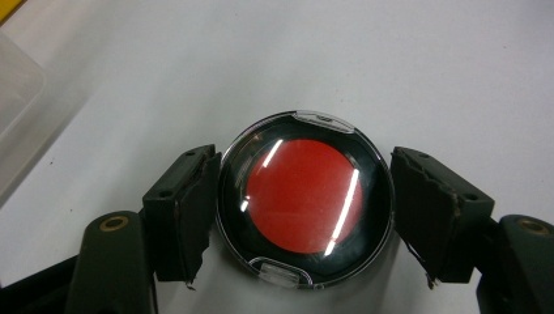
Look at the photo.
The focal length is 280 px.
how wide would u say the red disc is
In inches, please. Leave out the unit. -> 1.4
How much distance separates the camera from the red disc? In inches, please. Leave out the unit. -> 3.4
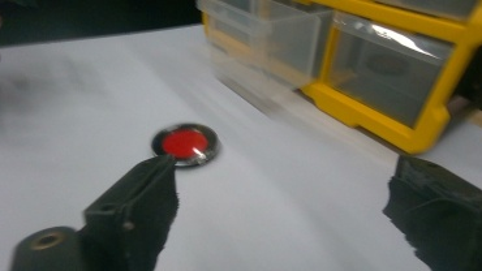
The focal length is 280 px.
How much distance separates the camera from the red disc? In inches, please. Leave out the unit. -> 10.3
